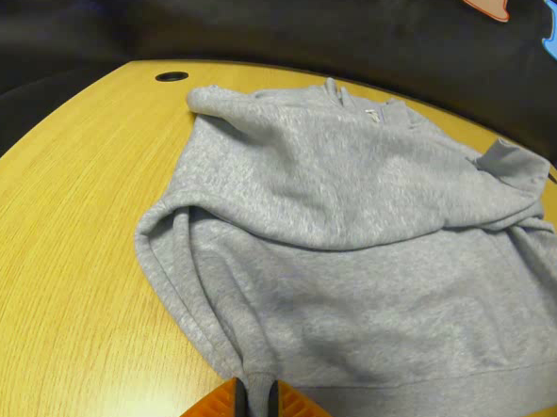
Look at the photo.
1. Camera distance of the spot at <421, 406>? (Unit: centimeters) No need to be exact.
12 cm.
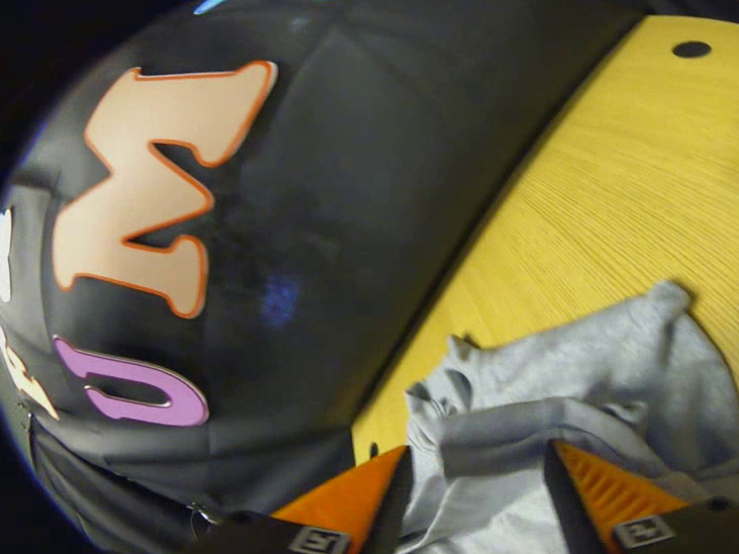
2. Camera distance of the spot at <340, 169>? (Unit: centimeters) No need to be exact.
32 cm.
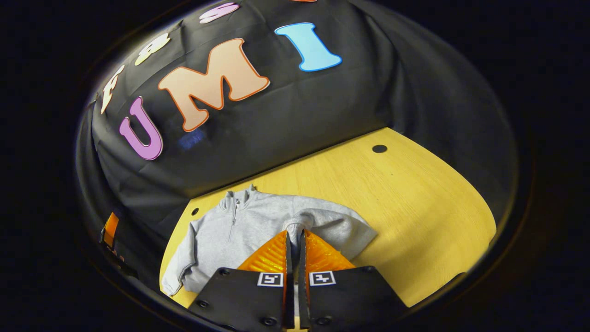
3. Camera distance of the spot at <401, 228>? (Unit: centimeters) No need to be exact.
22 cm.
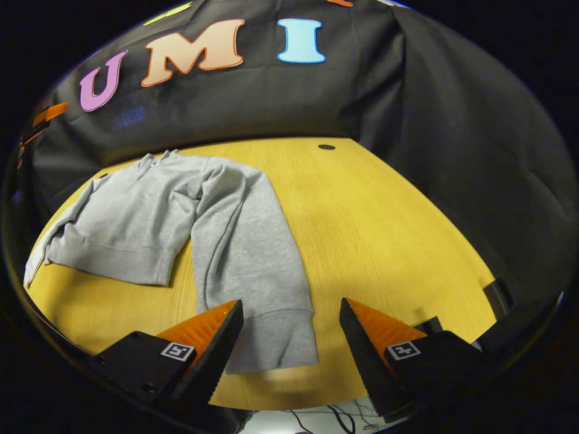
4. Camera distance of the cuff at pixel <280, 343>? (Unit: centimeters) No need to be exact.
14 cm.
